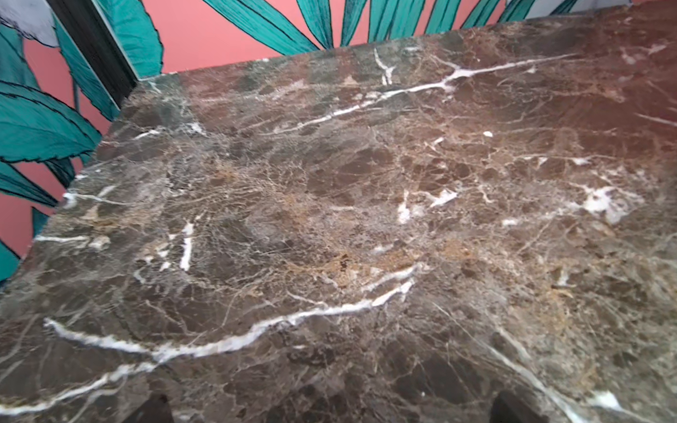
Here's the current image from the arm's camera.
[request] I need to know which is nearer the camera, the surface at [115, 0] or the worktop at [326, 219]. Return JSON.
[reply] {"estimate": "worktop at [326, 219]"}
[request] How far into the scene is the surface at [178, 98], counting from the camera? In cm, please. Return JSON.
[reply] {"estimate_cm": 35.1}
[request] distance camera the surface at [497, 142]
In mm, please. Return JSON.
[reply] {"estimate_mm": 248}
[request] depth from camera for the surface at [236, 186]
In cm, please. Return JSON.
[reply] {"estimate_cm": 25.3}
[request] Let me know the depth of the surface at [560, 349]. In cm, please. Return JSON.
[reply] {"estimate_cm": 15.4}
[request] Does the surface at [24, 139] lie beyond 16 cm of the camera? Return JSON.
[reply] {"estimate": true}
